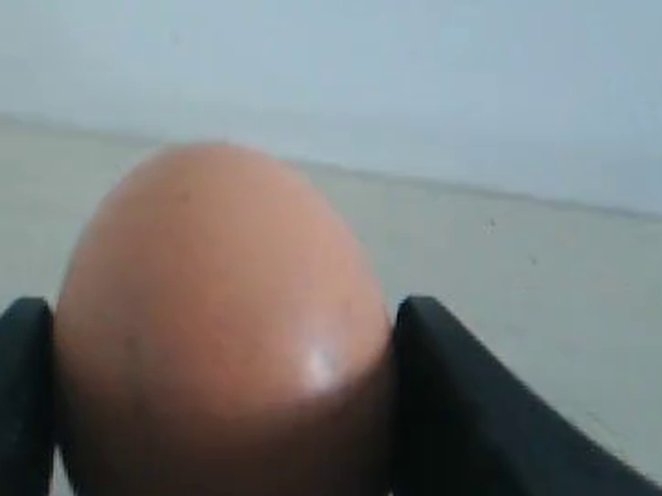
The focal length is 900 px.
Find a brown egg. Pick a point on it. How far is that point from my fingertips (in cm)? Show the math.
Where the fingertips would meet: pixel (226, 362), depth ≈ 12.0 cm
Brown egg: pixel (223, 329), depth ≈ 9.5 cm
Forward = object depth - fingertip depth = 9.5 - 12.0 = -2.5 cm
Right of the fingertips ≈ 0.0 cm
Down from the fingertips ≈ -1.0 cm
Total distance = √(forward² + right² + down²) = √((-2.5)² + 0.0² + (-1.0)²) = 2.7 cm
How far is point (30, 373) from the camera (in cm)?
9.9
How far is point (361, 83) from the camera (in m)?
0.415
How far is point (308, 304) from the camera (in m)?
0.098
